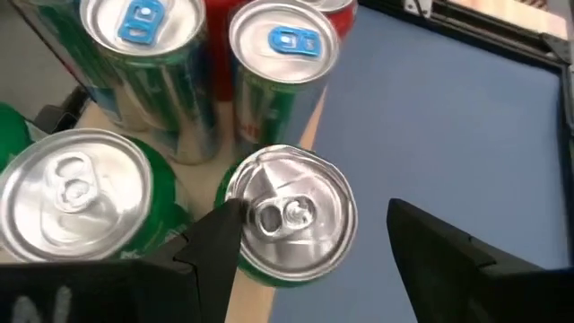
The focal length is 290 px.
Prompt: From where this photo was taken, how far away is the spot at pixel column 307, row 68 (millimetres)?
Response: 130 mm

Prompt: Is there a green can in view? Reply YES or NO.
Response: YES

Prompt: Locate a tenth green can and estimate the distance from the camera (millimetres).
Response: I don't see the tenth green can anywhere in the frame.

